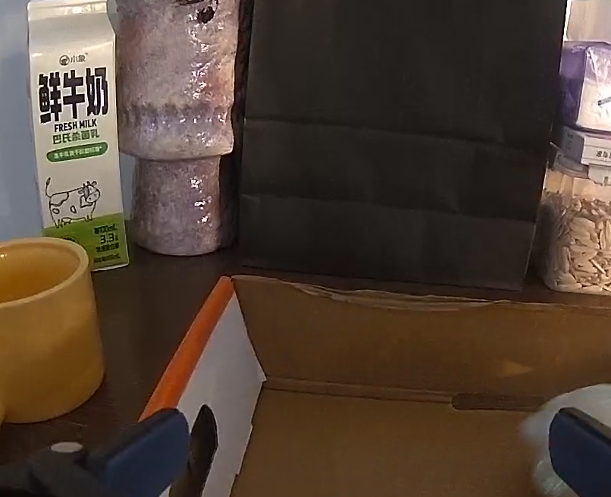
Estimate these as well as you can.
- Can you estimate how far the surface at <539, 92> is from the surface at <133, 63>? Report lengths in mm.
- About 332 mm.
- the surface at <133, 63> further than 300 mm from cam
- Yep.
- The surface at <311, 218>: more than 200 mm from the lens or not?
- Yep.
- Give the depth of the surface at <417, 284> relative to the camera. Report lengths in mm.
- About 482 mm.
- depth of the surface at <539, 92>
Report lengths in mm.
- About 414 mm.
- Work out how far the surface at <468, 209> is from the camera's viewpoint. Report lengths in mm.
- About 459 mm.
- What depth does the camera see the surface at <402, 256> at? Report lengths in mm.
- About 480 mm.
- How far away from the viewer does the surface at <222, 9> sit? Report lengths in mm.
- About 437 mm.
